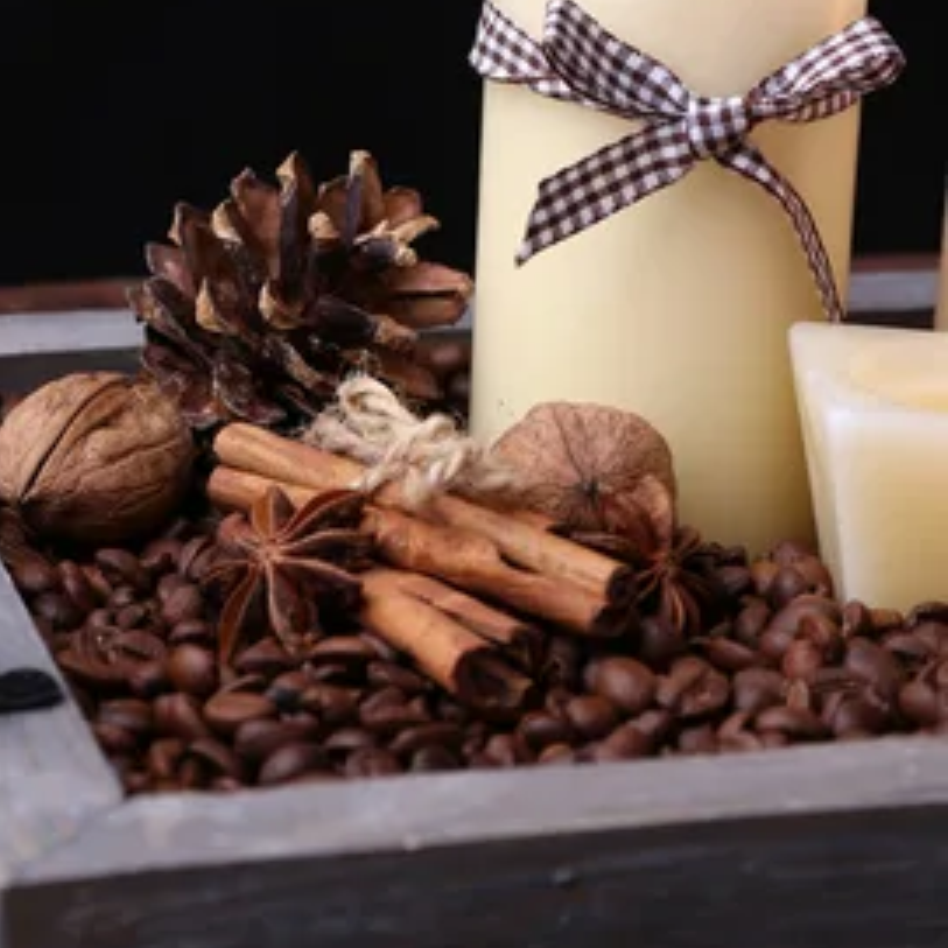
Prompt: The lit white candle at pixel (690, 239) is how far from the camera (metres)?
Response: 0.800m

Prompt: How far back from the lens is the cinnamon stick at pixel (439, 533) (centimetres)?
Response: 77.4cm

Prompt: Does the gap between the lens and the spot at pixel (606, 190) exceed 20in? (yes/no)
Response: yes

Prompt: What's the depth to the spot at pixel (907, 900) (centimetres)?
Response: 68.8cm

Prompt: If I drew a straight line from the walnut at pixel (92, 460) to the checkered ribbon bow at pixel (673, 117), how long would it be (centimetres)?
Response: 11.9cm

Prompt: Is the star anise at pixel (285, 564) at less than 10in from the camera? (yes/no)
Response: no

